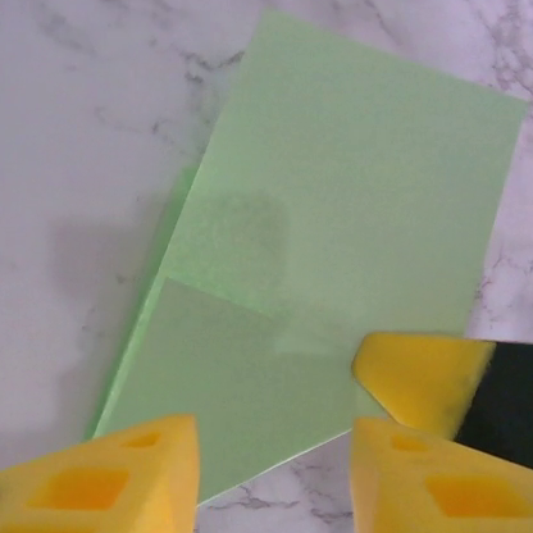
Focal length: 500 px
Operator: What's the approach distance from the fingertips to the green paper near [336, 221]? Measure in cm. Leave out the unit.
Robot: 7.9
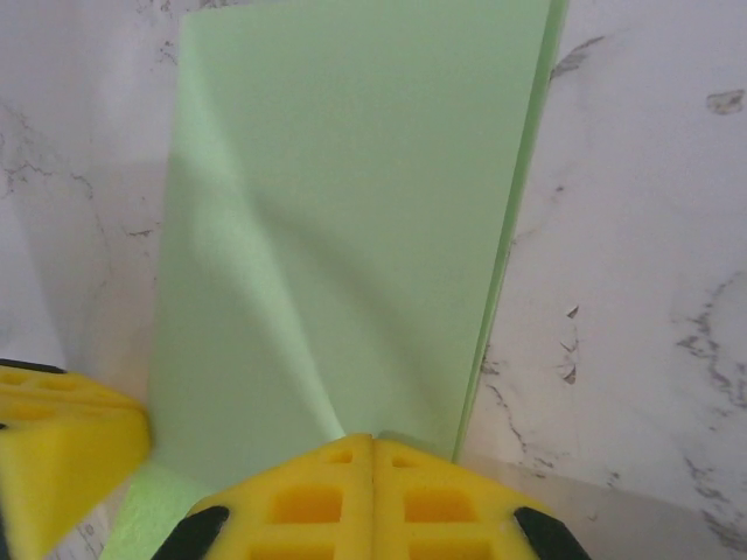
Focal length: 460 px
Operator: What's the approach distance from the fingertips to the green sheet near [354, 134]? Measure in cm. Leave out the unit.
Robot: 1.6
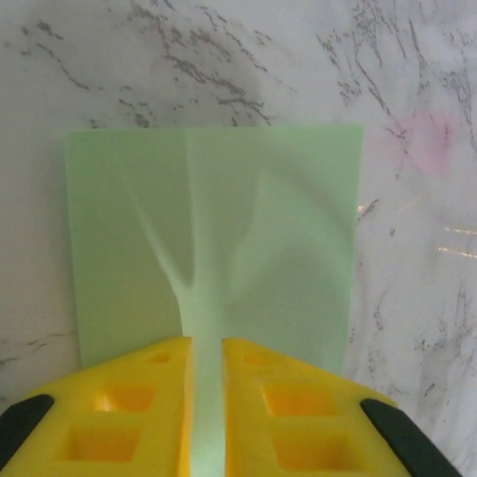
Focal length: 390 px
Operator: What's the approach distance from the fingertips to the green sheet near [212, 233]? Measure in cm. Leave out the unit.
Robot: 1.2
